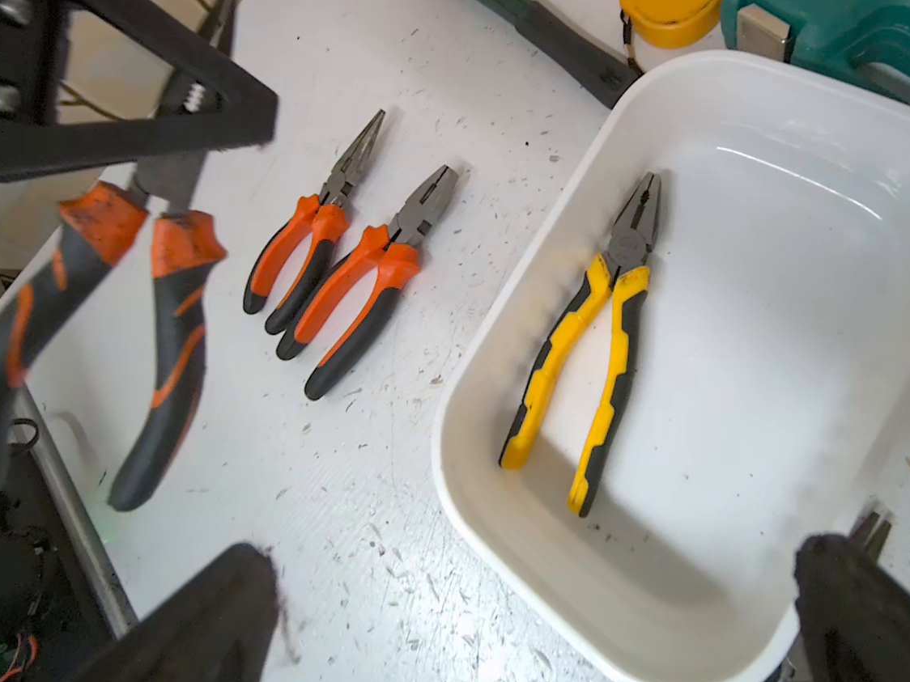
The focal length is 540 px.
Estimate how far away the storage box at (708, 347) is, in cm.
21.3
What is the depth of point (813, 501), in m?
0.251
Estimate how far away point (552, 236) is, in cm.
27.8
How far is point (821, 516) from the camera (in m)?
0.247
